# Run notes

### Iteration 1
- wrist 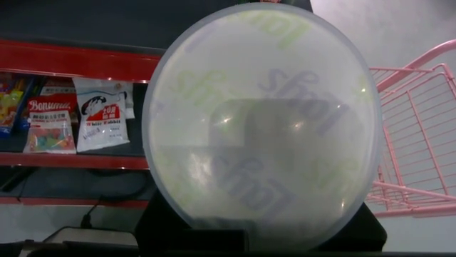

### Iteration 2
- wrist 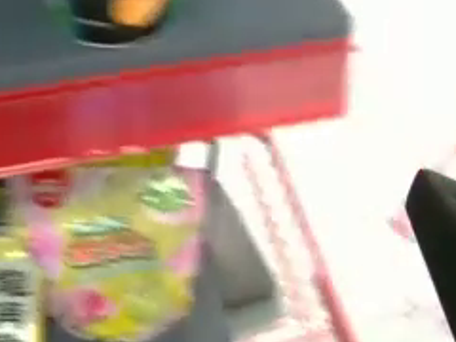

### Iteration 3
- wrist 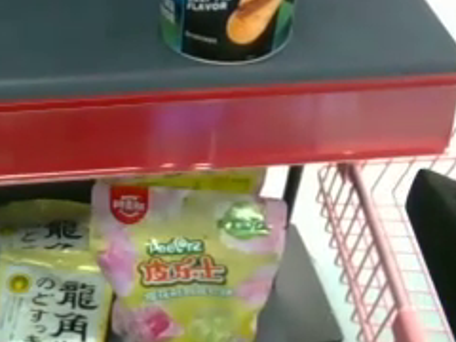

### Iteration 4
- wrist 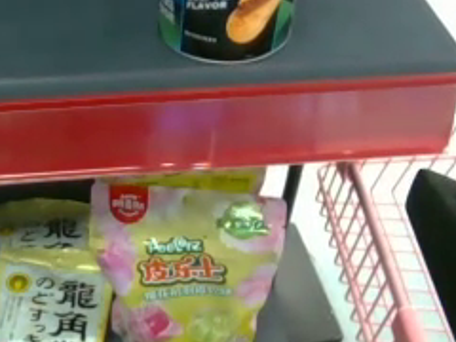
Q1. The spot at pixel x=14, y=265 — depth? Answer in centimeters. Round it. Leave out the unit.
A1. 68

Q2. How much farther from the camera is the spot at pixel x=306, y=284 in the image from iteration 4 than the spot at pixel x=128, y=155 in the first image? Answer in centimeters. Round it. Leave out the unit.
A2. 67

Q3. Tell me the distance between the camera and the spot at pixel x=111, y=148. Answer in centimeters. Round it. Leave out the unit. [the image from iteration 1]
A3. 65

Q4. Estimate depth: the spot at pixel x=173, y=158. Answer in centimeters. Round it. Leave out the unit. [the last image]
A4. 30

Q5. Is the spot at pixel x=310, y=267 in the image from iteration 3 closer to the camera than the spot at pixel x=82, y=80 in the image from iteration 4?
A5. nope

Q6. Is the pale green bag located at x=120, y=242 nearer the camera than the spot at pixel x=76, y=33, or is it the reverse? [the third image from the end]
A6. spot at pixel x=76, y=33

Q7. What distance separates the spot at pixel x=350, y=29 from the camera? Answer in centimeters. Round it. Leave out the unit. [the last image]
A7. 34

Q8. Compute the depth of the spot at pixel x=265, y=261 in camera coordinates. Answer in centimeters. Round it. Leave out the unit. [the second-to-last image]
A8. 57

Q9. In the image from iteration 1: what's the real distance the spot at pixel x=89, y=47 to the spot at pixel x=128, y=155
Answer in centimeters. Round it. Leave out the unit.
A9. 43

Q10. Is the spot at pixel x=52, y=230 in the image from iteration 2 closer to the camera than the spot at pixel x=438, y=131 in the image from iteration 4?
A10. nope

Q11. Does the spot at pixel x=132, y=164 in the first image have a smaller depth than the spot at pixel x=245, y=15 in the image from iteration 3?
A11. nope

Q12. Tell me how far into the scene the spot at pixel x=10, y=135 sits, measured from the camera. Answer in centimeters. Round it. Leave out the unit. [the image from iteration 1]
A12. 62

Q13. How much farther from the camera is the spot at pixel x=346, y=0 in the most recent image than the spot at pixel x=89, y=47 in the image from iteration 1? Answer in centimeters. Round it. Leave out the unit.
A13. 6

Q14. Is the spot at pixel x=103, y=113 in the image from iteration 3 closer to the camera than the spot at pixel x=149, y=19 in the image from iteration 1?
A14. yep

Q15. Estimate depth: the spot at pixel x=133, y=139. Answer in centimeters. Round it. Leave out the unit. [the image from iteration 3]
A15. 29

